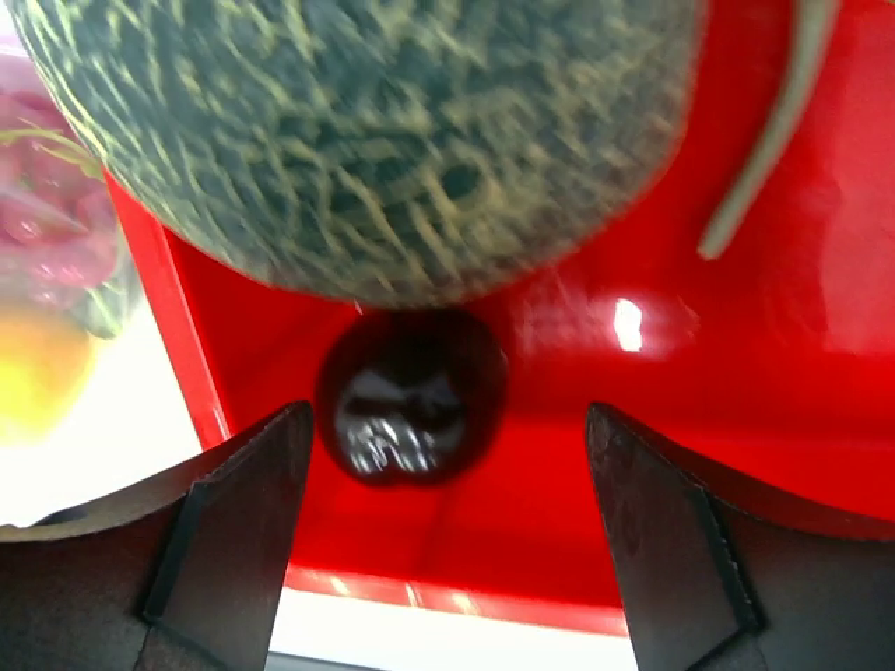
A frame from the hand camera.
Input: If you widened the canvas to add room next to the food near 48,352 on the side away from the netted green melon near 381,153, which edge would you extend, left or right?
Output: left
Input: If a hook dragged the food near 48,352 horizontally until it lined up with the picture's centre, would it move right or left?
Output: right
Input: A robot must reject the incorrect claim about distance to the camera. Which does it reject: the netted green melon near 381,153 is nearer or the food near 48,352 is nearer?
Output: the food is nearer
